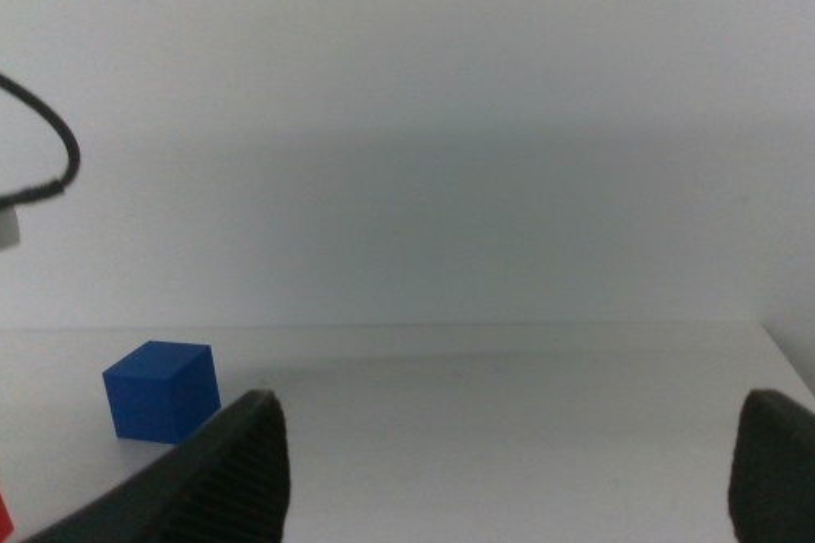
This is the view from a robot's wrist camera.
Operator: From the tips of the fingers, how far forward along the approach axis is the blue cube?
Robot: Around 31.8 centimeters.
Operator: Is the blue cube left or right of the robot hand?
Robot: Left.
